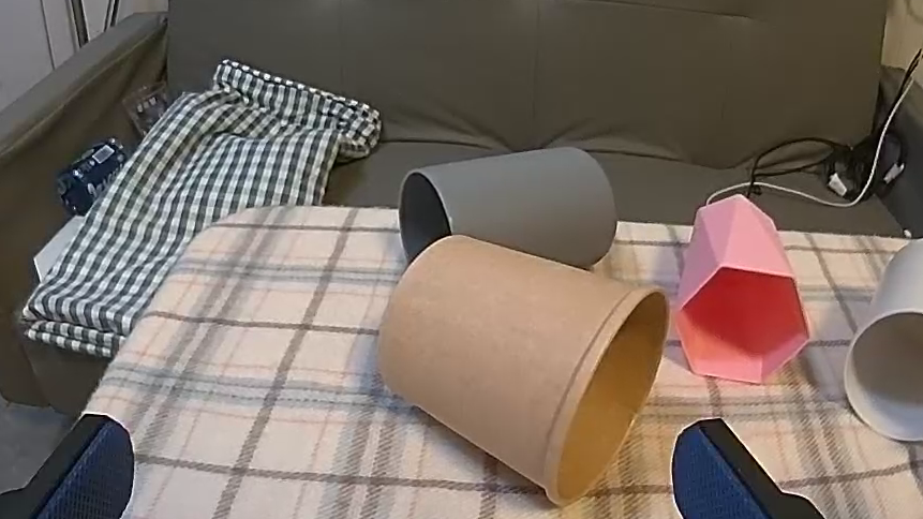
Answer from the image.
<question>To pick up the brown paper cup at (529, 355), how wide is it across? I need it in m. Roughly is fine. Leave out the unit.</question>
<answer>0.07</answer>
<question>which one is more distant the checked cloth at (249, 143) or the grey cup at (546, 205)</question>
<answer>checked cloth</answer>
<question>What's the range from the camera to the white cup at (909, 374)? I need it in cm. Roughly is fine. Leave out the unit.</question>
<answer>26</answer>
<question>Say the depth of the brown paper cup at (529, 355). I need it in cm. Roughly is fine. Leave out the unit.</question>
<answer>21</answer>
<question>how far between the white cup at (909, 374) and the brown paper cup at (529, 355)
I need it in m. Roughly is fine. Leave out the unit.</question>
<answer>0.23</answer>
